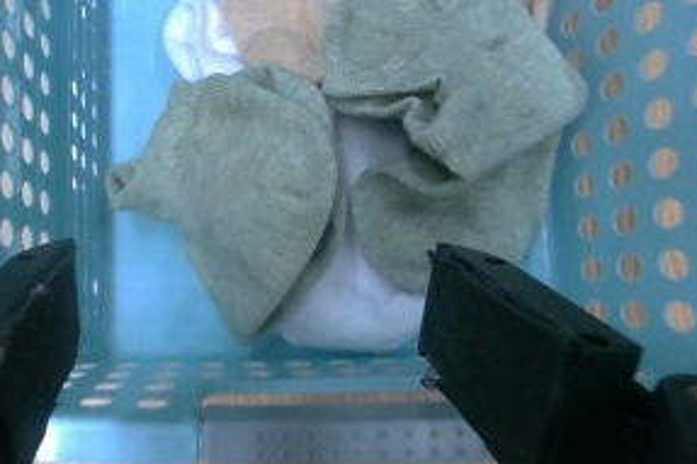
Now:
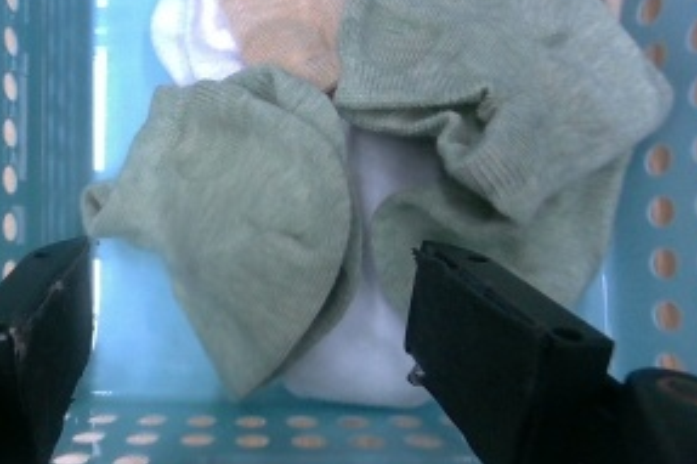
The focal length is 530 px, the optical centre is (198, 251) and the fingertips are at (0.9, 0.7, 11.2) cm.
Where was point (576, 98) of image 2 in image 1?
[511, 89]
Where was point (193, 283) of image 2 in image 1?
[206, 242]
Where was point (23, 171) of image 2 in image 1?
[53, 155]
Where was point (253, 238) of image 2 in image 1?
[259, 196]
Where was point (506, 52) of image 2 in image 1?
[455, 52]
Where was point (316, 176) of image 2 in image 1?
[309, 145]
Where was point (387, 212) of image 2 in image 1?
[365, 182]
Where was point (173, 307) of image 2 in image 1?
[186, 269]
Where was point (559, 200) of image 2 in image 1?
[504, 176]
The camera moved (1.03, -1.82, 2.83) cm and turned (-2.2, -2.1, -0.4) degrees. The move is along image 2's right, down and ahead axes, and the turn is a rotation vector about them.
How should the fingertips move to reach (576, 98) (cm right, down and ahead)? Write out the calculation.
Match in image 1: (511, 89)
Lens distortion: small
Corrected for the turn = (511, 89) rotated by (2.2, 2.1, 0.4) degrees = (543, 65)
Disparity in x = 543 - 576 = -33 px
Pixels from centre = 543 - 198 = 345 px
Depth = (focal length * move right - pixels from centre * move ahead) / disparity = (530 * 1.03 - 345 * 2.83) / (-33) = (545.9 - 976.35) / (-33) = -430.45 / (-33) = 13.0 cm
Right of the camera = (x - centre x) * depth / focal length = (576 - 198) * 13.0 / 530 = 9.3 cm
Down from the camera = (y - centre y) * depth / focal length = (98 - 251) * 13.0 / 530 = -3.8 cm
From the fingertips = (right, down, depth) - fingertips = (9.3, -3.8, 13.0) - (0.9, 0.7, 11.2) = (8.4, -4.5, 1.8) cm
If I closed now, would that point be between the fingertips? no
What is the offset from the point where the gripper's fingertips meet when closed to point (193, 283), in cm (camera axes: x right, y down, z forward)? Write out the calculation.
Match in image 1: (206, 242)
Lens distortion: small
Corrected for the turn = (206, 242) rotated by (2.2, 2.1, 0.4) degrees = (226, 222)
Disparity in y = 222 - 283 = -61 px
Pixels from centre = 222 - 251 = -29 px
Depth = (focal length * move down - pixels from centre * move ahead) / disparity = (530 * (-1.82) - (-29) * 2.83) / (-61) = (-964.6 - (-82.07)) / (-61) = -882.53 / (-61) = 14.5 cm
Right of the camera = (x - centre x) * depth / focal length = (193 - 198) * 14.5 / 530 = -0.1 cm
Down from the camera = (y - centre y) * depth / focal length = (283 - 251) * 14.5 / 530 = 0.9 cm
From the fingertips = (right, down, depth) - fingertips = (-0.1, 0.9, 14.5) - (0.9, 0.7, 11.2) = (-1.0, 0.2, 3.3) cm
If I closed now, would that point be between the fingertips? no
